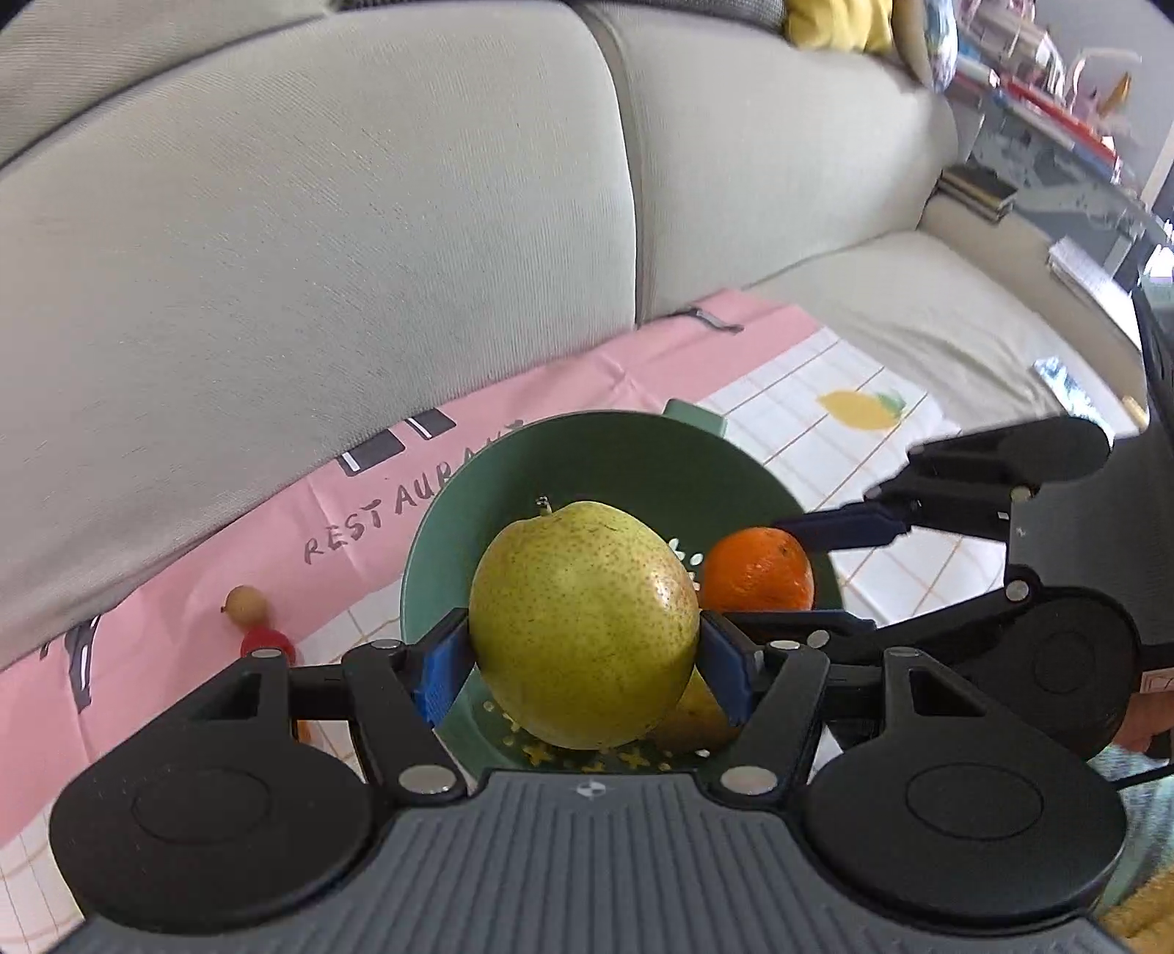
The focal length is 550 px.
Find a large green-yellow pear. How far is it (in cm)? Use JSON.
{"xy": [585, 623], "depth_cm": 11.7}
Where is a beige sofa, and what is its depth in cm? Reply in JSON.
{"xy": [365, 220], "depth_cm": 29.8}
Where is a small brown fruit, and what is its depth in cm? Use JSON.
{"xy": [243, 603], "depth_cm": 25.6}
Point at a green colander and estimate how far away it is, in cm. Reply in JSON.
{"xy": [471, 470], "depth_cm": 24.5}
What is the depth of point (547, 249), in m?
0.394
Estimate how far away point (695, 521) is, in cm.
30.3
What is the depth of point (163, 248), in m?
0.221
